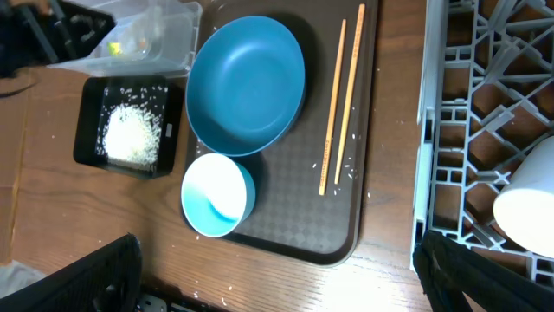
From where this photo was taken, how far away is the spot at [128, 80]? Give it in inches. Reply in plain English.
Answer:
About 22.8 inches from the camera.
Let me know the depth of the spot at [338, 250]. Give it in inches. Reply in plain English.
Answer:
Close to 14.2 inches.
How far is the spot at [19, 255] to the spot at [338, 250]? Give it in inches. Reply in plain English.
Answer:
That's roughly 34.5 inches.
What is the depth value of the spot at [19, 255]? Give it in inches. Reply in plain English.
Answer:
Looks like 29.6 inches.
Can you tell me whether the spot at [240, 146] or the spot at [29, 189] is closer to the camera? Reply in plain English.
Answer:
The spot at [240, 146], by the look of it.
